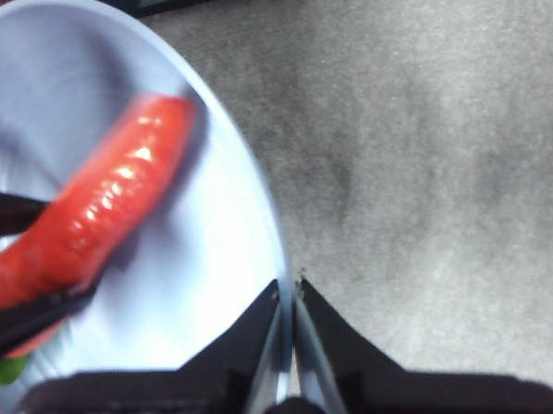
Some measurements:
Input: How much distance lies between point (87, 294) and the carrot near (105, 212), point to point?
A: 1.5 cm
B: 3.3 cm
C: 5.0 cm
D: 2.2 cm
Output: C: 5.0 cm
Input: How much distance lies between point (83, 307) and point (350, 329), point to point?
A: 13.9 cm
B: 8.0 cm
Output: A: 13.9 cm
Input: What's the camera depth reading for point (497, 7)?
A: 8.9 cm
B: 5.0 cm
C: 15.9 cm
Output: C: 15.9 cm
